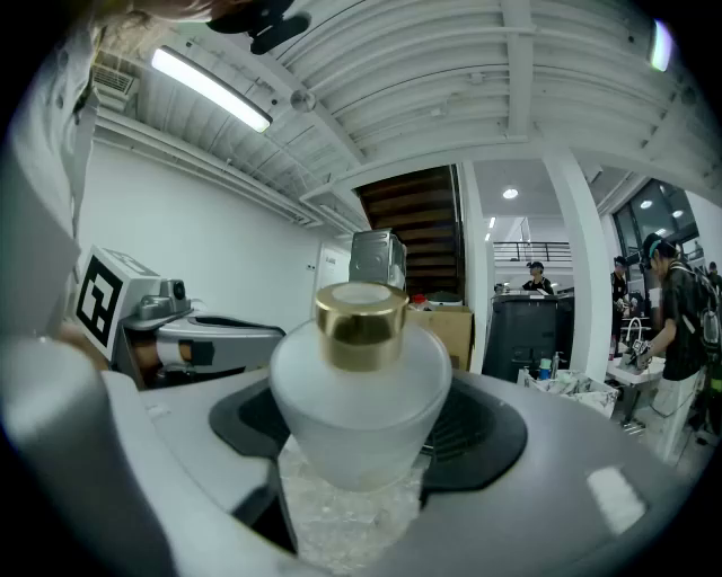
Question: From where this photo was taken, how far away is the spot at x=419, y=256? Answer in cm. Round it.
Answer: 283 cm

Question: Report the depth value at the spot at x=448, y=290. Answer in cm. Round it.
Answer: 295 cm

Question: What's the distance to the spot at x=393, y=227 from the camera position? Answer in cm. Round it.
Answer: 245 cm

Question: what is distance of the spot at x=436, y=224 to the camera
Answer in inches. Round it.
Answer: 89 in

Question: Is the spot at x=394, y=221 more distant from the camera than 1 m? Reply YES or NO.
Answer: YES

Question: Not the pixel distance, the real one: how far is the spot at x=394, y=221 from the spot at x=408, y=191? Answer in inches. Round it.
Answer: 20 in

